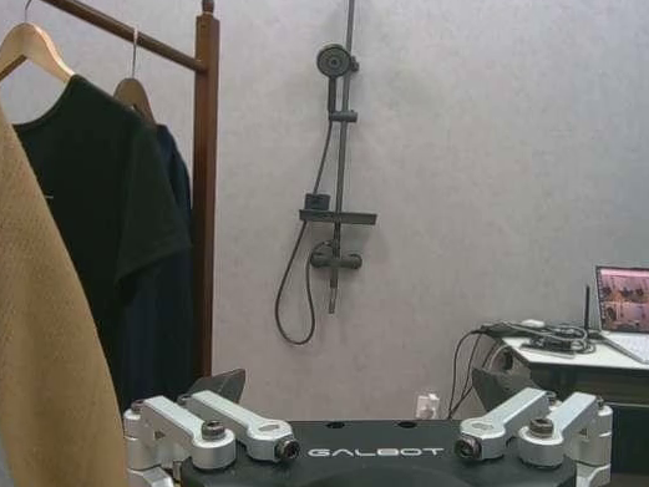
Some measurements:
depth of the tan coat at (9, 335)
Round it. Use a full sentence.
Answer:
From where the picture was taken, the tan coat at (9, 335) is about 34 centimeters away.
What's the 3D distance point (527, 221) to point (67, 391)? Round it. Use a full sentence.
Answer:
A straight line from point (527, 221) to point (67, 391) would be 157 centimeters long.
Is the gap between the camera and point (527, 221) smaller than 95 centimeters?
Answer:
no
Point (571, 351) closer than point (508, 299)?
Answer:
yes
Is point (258, 141) more than 380 centimeters from where the picture was taken?
Answer:
no
Measure point (379, 184) to the tan coat at (9, 335), straight line. Round it. Use a full sentence.
Answer:
A string stretched from point (379, 184) to the tan coat at (9, 335) would measure 136 centimeters.
Checking: how far is point (379, 184) from my camera right now? Round it. Use a full sentence.
Answer:
The estimated depth of point (379, 184) from the camera is 160 centimeters.
